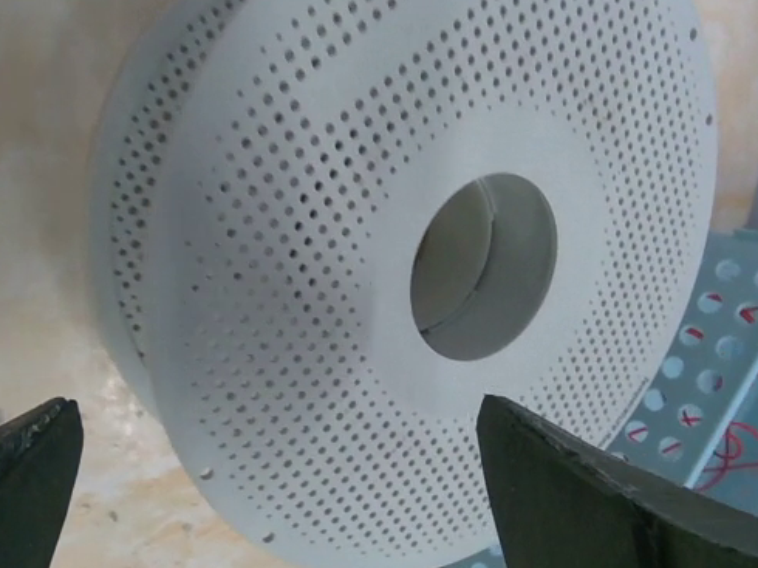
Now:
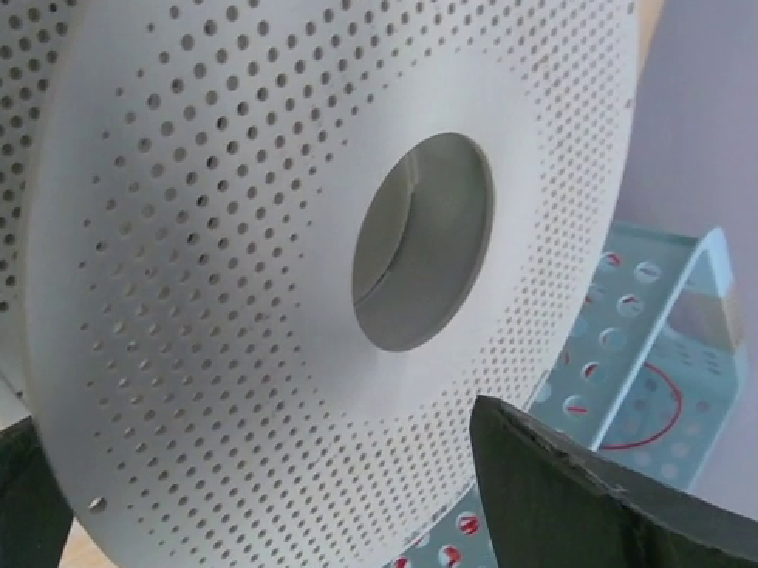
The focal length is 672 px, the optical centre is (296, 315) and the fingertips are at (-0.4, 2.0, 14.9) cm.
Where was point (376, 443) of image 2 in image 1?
[452, 439]
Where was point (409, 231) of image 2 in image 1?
[492, 254]
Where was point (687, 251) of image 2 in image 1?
out of view
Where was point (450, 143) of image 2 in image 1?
[510, 179]
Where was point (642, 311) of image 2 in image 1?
out of view
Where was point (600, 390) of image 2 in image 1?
[718, 399]
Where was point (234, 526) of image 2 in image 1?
[321, 500]
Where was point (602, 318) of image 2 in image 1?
[719, 327]
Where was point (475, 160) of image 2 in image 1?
[534, 192]
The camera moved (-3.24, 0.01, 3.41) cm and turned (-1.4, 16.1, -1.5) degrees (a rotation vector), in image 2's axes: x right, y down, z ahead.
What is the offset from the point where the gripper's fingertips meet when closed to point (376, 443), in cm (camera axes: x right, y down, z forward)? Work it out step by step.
In image 1: (452, 439)
Lens distortion: small
Without the rotation = (452, 439) rotated by (1.4, -16.1, 1.5) degrees = (257, 421)
Parallax in x = 257 − 376 = -119 px
Pixels from centre = 257 − 296 = -39 px
Depth = (focal length × move right − pixels from centre × move ahead) / parallax = (672 × (-3.24) − (-39) × 3.41) / (-119) = (-2177.28 − (-132.99)) / (-119) = -2044.29 / (-119) = 17.2 cm
Right of the camera = (x − centre x) × depth / focal length = (376 − 296) × 17.2 / 672 = 2.0 cm
Down from the camera = (y − centre y) × depth / focal length = (443 − 315) × 17.2 / 672 = 3.3 cm
Offset = (right, down, depth) − fingertips = (2.0, 3.3, 17.2) − (-0.4, 2.0, 14.9) = (2.4, 1.3, 2.3) cm
Would closing now pinch that exact spot? no
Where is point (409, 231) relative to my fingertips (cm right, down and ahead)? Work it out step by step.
In image 1: (492, 254)
Lens distortion: small
Without the rotation = (492, 254) rotated by (1.4, -16.1, 1.5) degrees = (300, 243)
Parallax in x = 300 − 409 = -109 px
Pixels from centre = 300 − 296 = 4 px
Depth = (focal length × move right − pixels from centre × move ahead) / parallax = (672 × (-3.24) − 4 × 3.41) / (-109) = (-2177.28 − 13.64) / (-109) = -2190.92 / (-109) = 20.1 cm
Right of the camera = (x − centre x) × depth / focal length = (409 − 296) × 20.1 / 672 = 3.4 cm
Down from the camera = (y − centre y) × depth / focal length = (231 − 315) × 20.1 / 672 = -2.5 cm
Offset = (right, down, depth) − fingertips = (3.4, -2.5, 20.1) − (-0.4, 2.0, 14.9) = (3.8, -4.5, 5.2) cm
Would closing now pinch that exact spot? no
